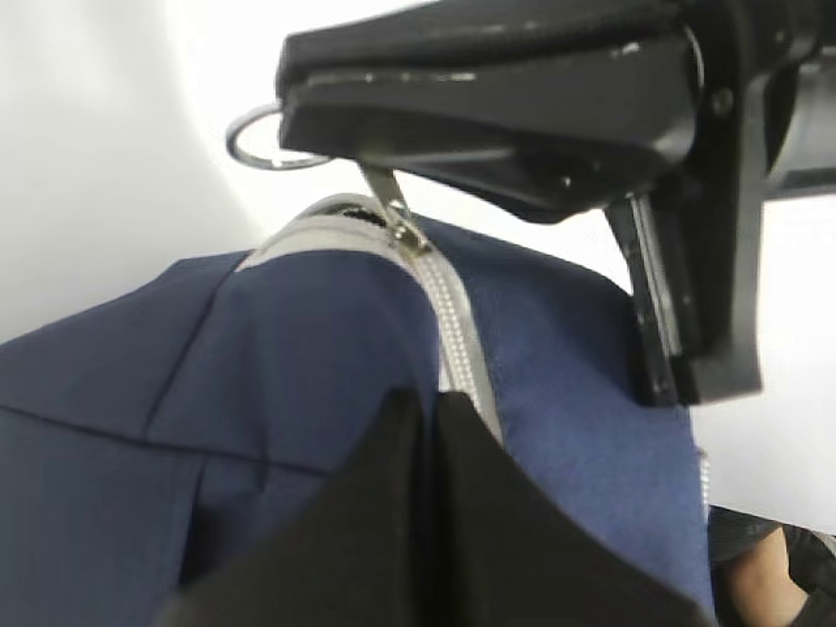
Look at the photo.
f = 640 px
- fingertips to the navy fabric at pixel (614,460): 2 in.
